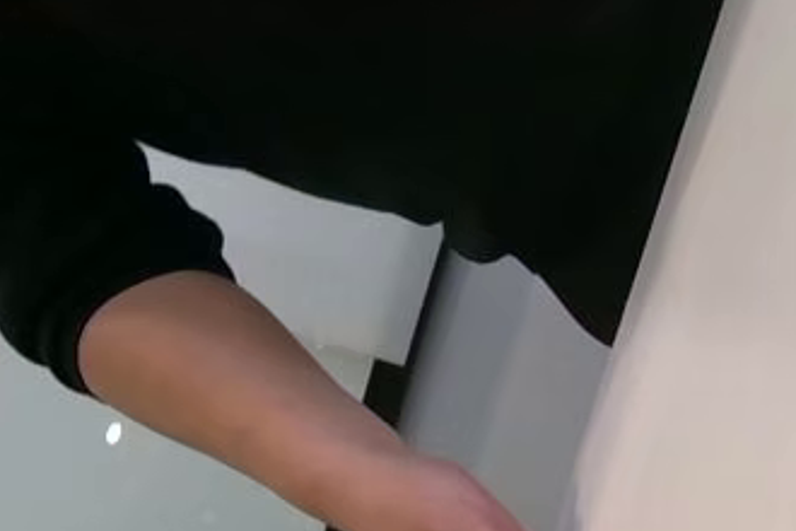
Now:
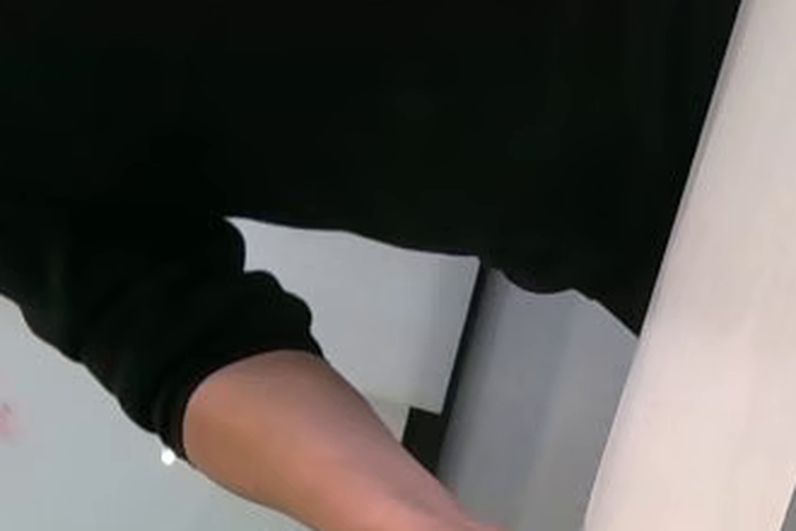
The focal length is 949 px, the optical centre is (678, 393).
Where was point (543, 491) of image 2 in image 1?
[499, 445]
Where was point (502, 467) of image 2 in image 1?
[460, 421]
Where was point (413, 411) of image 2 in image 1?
[378, 363]
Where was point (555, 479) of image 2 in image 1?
[511, 434]
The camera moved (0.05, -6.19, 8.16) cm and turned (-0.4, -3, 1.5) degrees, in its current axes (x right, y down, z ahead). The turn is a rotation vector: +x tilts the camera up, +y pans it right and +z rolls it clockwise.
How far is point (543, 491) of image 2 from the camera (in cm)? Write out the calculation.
In image 1: (499, 445)
Lens distortion: small
With the camera's turn undone = (499, 445) rotated by (0.4, 3, -1.5) degrees = (551, 442)
Disparity in y = 442 - 491 = -49 px
Pixels from centre = 442 - 393 = 49 px
Depth = (focal length · move down - pixels from centre · move ahead) / disparity = (949 · (-6.19) - 49 · 8.16) / (-49) = (-5874.31 - 399.84) / (-49) = -6274.15 / (-49) = 128.0 cm
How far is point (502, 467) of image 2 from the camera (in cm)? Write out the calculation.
In image 1: (460, 421)
Lens distortion: small
With the camera's turn undone = (460, 421) rotated by (0.4, 3, -1.5) degrees = (512, 419)
Disparity in y = 419 - 467 = -48 px
Pixels from centre = 419 - 393 = 26 px
Depth = (focal length · move down - pixels from centre · move ahead) / disparity = (949 · (-6.19) - 26 · 8.16) / (-48) = (-5874.31 - 212.16) / (-48) = -6086.47 / (-48) = 126.8 cm
